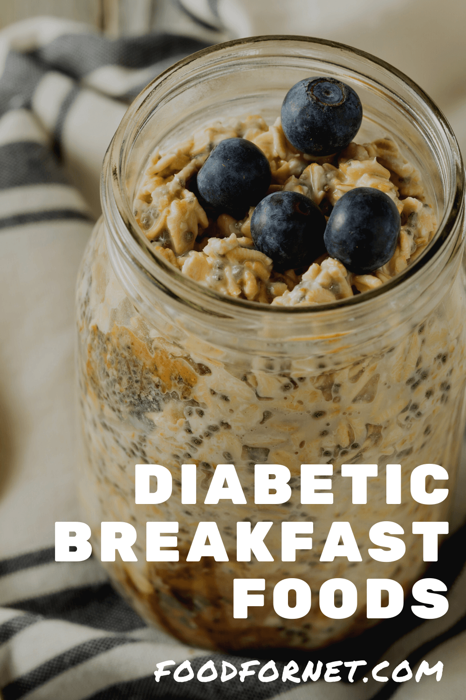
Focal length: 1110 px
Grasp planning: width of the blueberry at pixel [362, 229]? 1.6 cm
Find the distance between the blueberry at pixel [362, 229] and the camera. 20.2 cm
